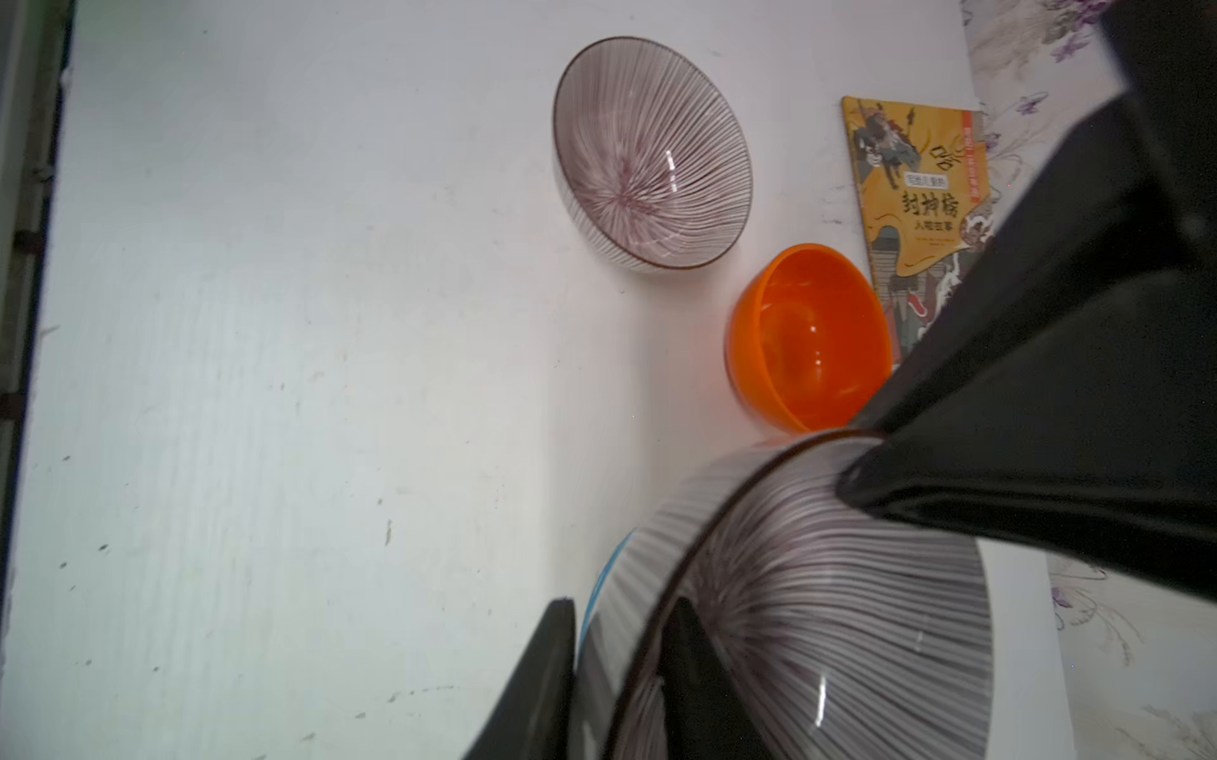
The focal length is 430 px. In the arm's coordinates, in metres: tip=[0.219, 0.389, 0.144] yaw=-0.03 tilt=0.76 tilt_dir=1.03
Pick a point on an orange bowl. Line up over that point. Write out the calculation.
Orange bowl: pixel (809, 344)
Spot straight below the gripper: (505, 532)
Gap right in the picture ≈ 0.197 m
Gap up in the picture ≈ 0.108 m
Picture right, in the arm's axes = (cos(yaw), sin(yaw)) = (cos(-0.03), sin(-0.03)) = (1.000, -0.030)
Picture up, in the arm's axes = (-sin(yaw), cos(yaw)) = (0.030, 1.000)
Move = gap right · picture right + gap up · picture up = 0.197 · (1.000, -0.030) + 0.108 · (0.030, 1.000) = (0.200, 0.102) m
New position = tip + move = (0.219, 0.389) + (0.200, 0.102) = (0.419, 0.491) m
Distance to move = √(0.200² + 0.102²) = 0.225 m
Lined up already (within 0.02 m)? 0.225 ≥ 0.02, so no
